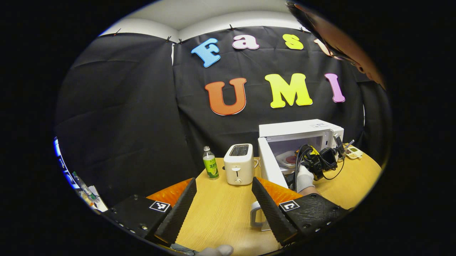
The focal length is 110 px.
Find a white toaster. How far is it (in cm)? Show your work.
Position in the image: (238, 163)
Edge pixels: (224, 166), (254, 163)
Size in pixels = √((254 − 224)² + (166 − 163)²) = 30 px
Actual size ≈ 12.3 cm
Distance = focal length × actual size / size in pixels = 110 × 12.3 / 30 = 45.1 cm
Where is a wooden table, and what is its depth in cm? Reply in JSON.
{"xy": [221, 213], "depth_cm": 30.7}
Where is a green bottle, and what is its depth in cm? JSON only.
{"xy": [211, 163], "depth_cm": 51.1}
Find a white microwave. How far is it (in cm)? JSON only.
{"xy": [300, 128], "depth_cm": 45.5}
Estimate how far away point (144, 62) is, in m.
0.522
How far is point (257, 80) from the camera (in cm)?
73.8
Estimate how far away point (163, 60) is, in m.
0.638
